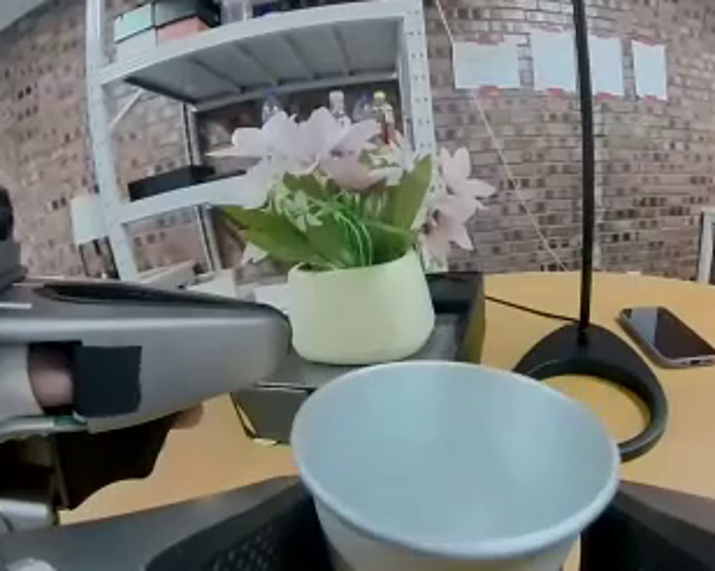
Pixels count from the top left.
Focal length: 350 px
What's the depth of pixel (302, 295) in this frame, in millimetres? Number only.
282
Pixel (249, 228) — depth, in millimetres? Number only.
263
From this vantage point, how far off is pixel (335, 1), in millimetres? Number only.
1306
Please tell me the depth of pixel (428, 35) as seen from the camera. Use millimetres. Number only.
1311
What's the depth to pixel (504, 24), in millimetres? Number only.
1249
